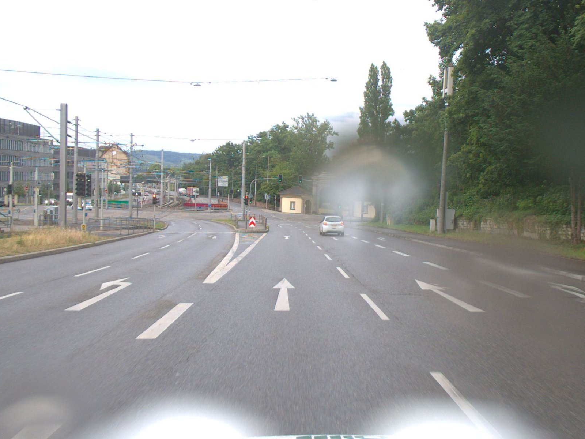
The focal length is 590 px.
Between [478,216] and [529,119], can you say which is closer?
[529,119]

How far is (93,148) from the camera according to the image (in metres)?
62.0

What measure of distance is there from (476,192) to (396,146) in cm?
1541

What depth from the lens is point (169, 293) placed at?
36.5 feet

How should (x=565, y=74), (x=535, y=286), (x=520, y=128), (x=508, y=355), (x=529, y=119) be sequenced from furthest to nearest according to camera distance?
1. (x=565, y=74)
2. (x=520, y=128)
3. (x=529, y=119)
4. (x=535, y=286)
5. (x=508, y=355)

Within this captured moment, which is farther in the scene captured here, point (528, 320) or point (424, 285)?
point (424, 285)

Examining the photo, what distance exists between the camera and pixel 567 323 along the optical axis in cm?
811

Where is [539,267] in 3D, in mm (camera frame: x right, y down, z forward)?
(6964, 1298, 16427)

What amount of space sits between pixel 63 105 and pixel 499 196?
2750 cm

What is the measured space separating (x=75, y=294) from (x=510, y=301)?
7.96 m

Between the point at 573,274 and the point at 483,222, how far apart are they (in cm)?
2301

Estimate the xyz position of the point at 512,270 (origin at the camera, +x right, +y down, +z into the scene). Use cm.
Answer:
(591, 132, 1568)

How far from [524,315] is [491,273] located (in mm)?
6425

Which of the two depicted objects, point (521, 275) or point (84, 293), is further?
point (521, 275)

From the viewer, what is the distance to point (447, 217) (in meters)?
43.0

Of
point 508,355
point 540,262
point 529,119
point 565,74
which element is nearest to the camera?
point 508,355

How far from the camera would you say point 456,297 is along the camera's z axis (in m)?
10.7

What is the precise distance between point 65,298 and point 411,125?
50.2 metres

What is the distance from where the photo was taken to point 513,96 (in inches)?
934

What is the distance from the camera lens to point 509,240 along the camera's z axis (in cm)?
2779

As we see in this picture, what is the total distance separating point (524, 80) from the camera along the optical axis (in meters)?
22.2

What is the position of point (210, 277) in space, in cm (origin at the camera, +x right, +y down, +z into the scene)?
(-193, 129, 1392)

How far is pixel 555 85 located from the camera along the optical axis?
21.6 metres
